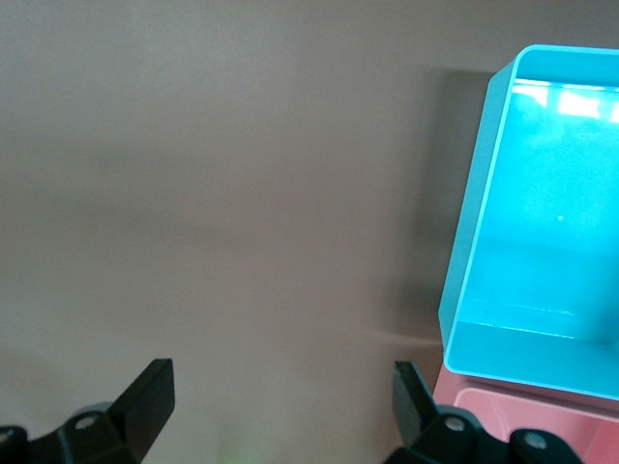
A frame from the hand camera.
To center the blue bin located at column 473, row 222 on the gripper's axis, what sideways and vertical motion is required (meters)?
right: 0.173, up: 0.046

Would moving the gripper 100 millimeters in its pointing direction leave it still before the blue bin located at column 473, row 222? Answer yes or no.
yes

